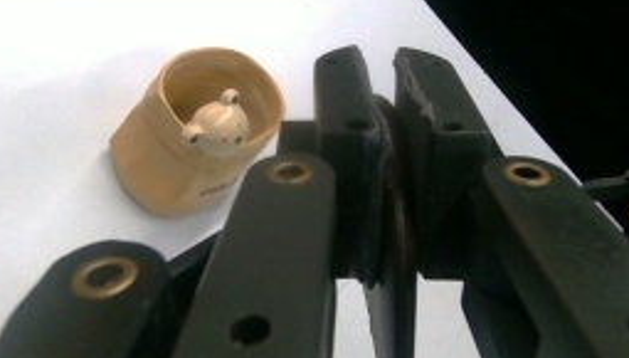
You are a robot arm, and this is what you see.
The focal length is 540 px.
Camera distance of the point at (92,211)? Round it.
About 0.31 m.
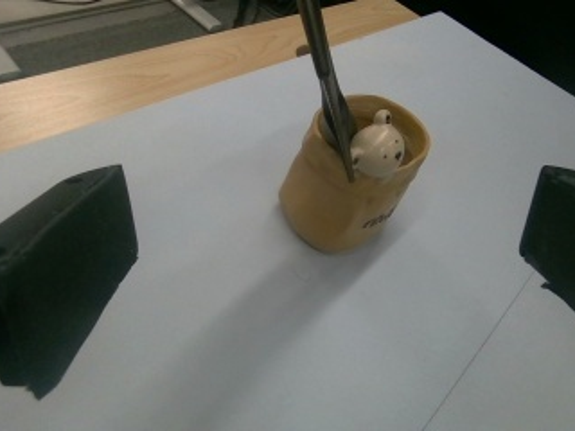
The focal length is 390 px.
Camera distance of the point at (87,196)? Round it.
About 0.07 m.
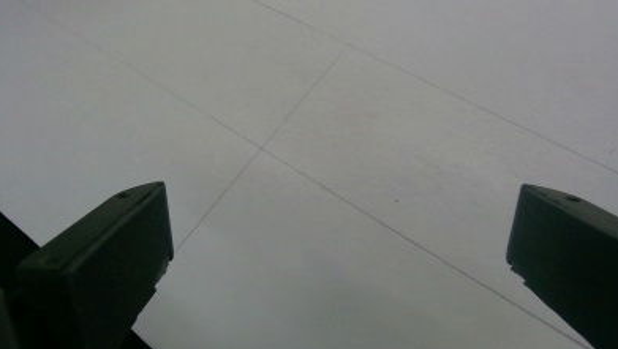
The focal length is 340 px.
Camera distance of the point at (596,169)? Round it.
About 0.18 m.
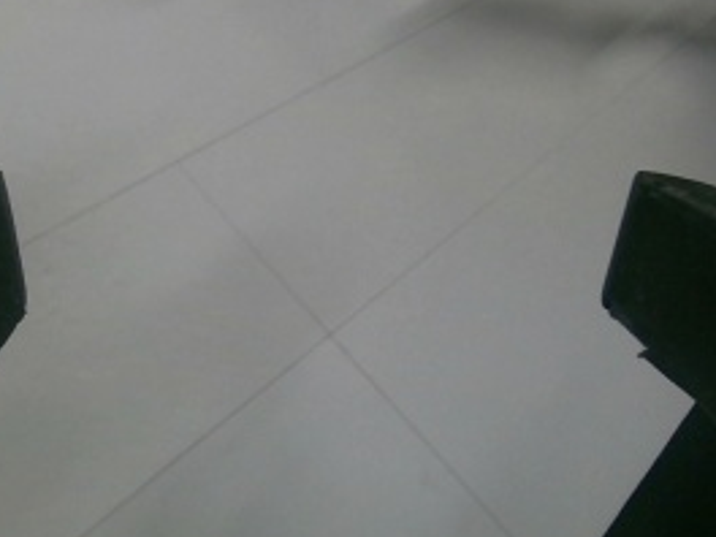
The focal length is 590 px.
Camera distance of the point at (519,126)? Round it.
About 0.29 m.
